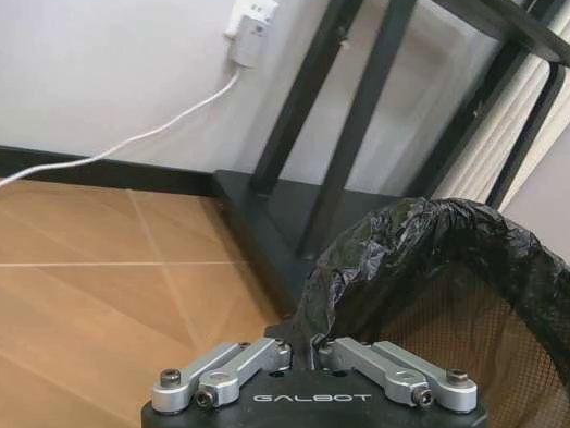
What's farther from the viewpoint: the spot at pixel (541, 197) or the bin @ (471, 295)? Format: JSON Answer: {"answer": "spot at pixel (541, 197)"}
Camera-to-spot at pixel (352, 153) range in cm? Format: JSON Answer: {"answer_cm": 72.4}
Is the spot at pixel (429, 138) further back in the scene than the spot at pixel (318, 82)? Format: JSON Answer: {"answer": true}
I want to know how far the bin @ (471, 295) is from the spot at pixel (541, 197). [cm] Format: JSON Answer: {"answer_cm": 135.6}
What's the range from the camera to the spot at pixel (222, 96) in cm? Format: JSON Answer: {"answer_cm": 87.7}
